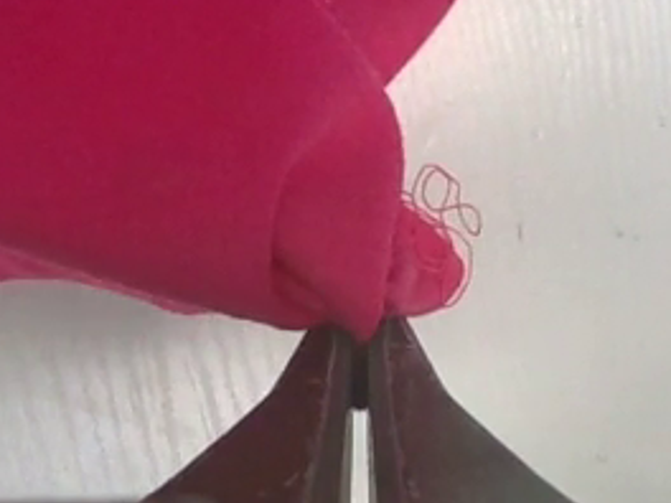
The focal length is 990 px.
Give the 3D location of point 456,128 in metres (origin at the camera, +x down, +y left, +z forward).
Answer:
(-0.031, -0.029, 0.238)

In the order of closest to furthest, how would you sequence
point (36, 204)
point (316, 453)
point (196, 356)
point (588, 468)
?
point (316, 453)
point (36, 204)
point (196, 356)
point (588, 468)

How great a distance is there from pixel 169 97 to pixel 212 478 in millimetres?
134

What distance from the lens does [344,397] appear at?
0.110 metres

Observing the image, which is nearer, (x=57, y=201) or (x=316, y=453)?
(x=316, y=453)

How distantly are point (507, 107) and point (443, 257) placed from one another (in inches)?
1.56

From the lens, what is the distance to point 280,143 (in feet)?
0.687

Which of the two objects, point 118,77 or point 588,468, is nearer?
point 118,77

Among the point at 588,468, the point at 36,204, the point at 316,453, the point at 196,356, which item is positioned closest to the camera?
the point at 316,453

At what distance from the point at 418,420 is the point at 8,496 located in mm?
158

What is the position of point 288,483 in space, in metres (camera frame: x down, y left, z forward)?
(0.020, 0.004, 0.086)

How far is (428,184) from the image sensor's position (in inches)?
9.40

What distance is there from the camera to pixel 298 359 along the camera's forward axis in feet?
0.405

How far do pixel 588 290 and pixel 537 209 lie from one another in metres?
0.026

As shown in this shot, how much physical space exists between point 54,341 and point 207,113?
6.4 centimetres

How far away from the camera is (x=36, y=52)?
203 millimetres

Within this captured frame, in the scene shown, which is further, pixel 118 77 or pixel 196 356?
pixel 196 356

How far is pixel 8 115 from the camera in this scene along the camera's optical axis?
0.665 ft

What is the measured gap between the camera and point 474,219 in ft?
0.798

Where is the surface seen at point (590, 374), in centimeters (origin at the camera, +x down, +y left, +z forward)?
(3.1, -6.7, 25.8)

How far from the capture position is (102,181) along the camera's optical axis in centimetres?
20.6

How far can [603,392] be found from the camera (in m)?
0.260

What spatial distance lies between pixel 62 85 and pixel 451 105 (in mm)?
90
